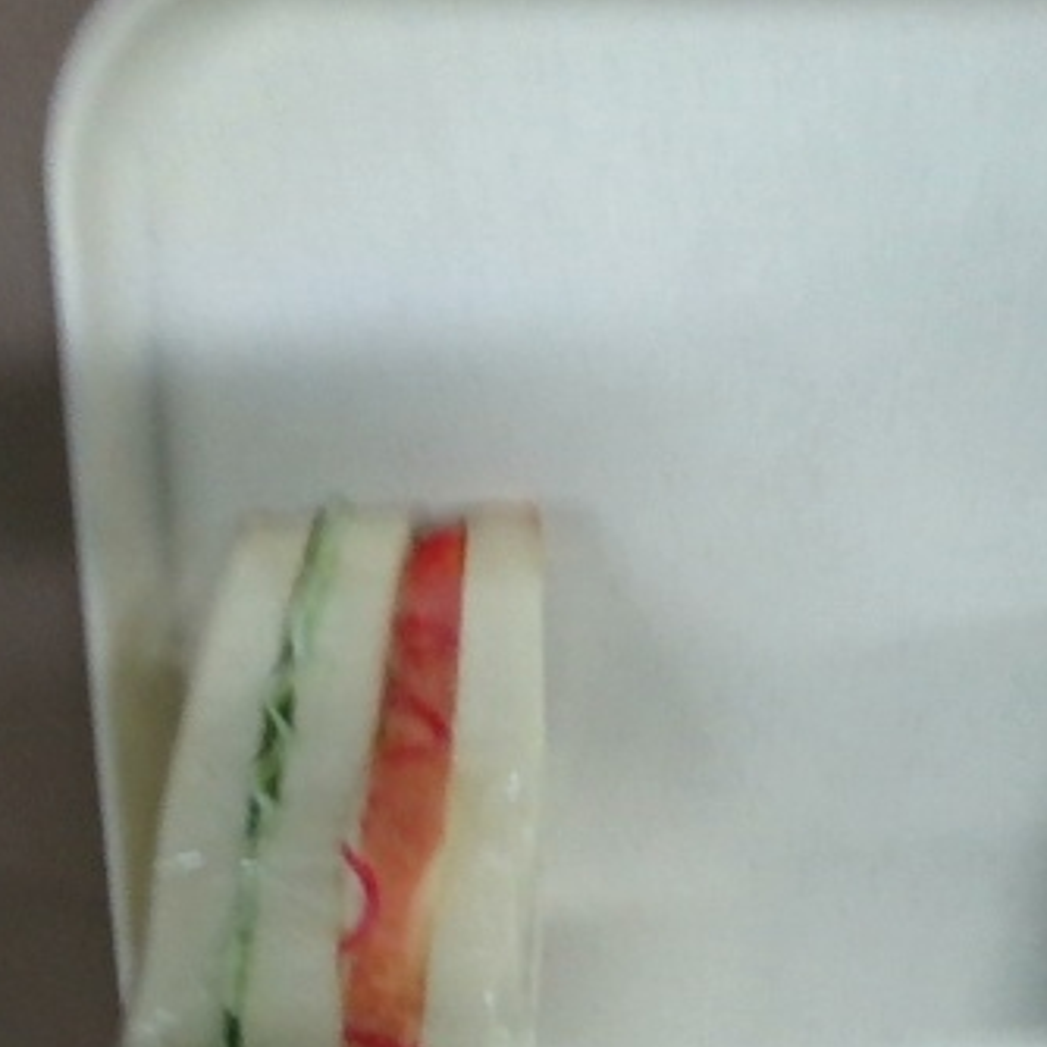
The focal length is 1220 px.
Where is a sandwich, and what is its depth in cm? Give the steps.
Position in the image: (330, 957)
Opposite edges: (147, 952), (527, 992)
Size in pixels = √((527 − 147)² + (992 − 952)²) = 382 px
True size ≈ 4.3 cm
Depth = focal length × true size ÷ size in pixels = 1220 × 4.3 ÷ 382 = 13.7 cm
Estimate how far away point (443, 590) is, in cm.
16.1
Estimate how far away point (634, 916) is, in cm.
21.5
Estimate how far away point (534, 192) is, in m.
0.180
